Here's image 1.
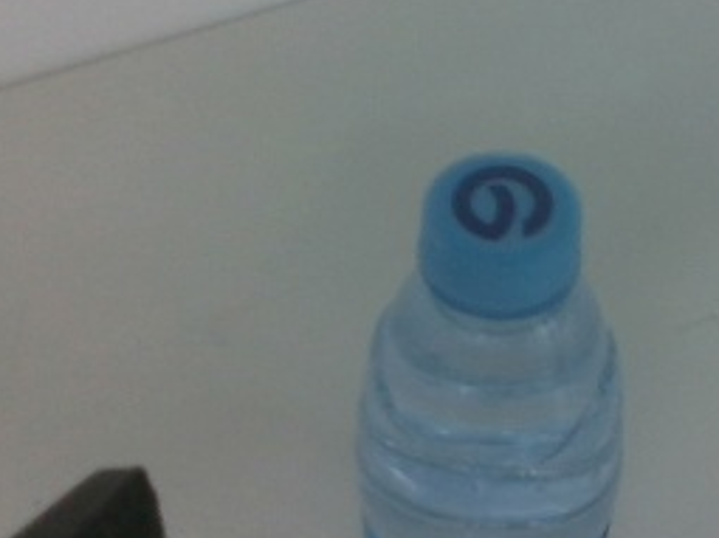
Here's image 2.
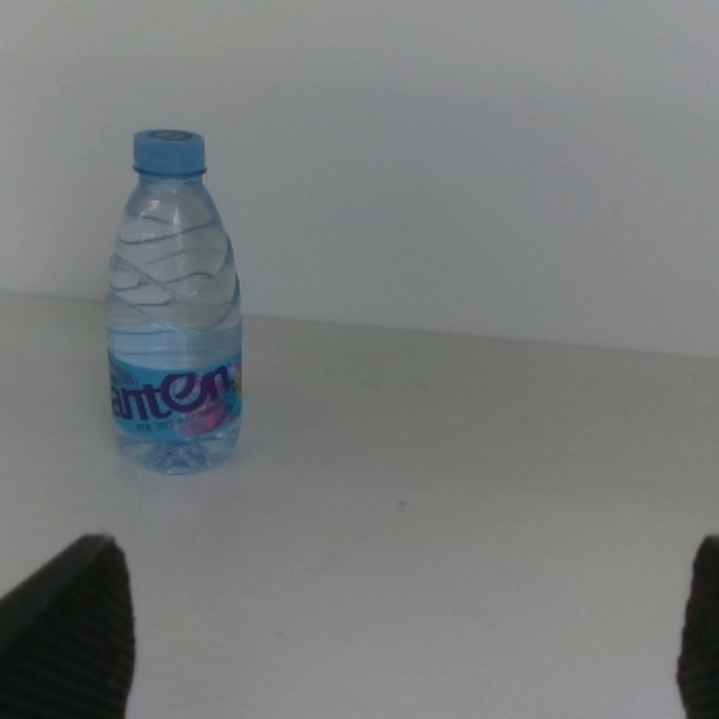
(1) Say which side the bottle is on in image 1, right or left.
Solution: right
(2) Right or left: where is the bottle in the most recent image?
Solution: left
